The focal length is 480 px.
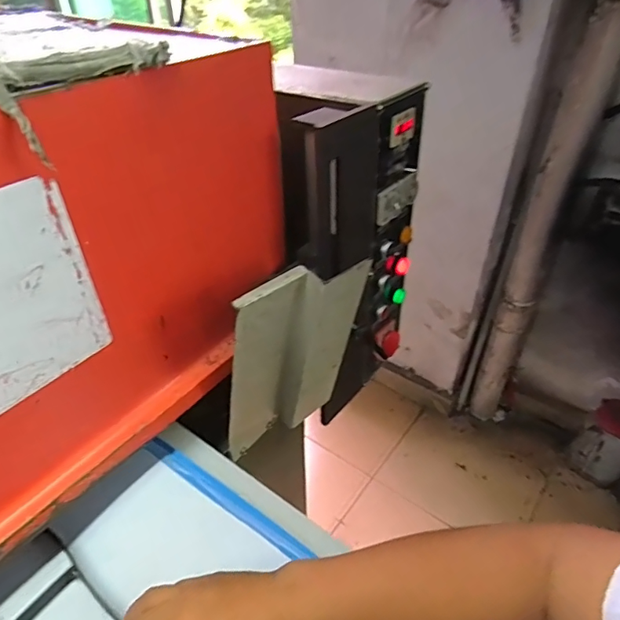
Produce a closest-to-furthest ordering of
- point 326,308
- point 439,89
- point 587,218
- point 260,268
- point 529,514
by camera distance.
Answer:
point 326,308
point 260,268
point 439,89
point 587,218
point 529,514

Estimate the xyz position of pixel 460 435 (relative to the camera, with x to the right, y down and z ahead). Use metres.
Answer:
(0.586, 0.488, 1.871)

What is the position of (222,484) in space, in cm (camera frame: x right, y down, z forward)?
(-9.7, 19.4, 53.4)

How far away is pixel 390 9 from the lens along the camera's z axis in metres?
1.216

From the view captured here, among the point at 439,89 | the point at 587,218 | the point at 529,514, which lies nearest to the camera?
the point at 439,89

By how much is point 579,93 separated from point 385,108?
2.510ft

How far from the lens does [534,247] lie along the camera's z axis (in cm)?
142.9

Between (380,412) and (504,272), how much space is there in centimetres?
74.0

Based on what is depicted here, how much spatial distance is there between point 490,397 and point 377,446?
0.486 metres

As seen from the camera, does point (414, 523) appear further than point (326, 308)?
Yes

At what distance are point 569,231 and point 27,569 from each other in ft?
5.187

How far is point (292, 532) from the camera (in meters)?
0.496

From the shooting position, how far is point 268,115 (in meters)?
0.519

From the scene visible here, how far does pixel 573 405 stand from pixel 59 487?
1859mm

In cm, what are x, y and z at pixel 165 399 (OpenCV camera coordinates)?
(-16.2, 10.0, 53.7)

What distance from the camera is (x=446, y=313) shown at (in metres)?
1.675

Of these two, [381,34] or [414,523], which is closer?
[381,34]

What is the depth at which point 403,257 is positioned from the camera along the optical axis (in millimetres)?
794

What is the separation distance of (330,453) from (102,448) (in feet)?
4.502

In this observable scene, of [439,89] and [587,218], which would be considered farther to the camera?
[587,218]

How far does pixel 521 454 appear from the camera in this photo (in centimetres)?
180.7

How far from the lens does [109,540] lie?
0.498m

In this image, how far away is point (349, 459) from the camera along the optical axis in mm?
1772
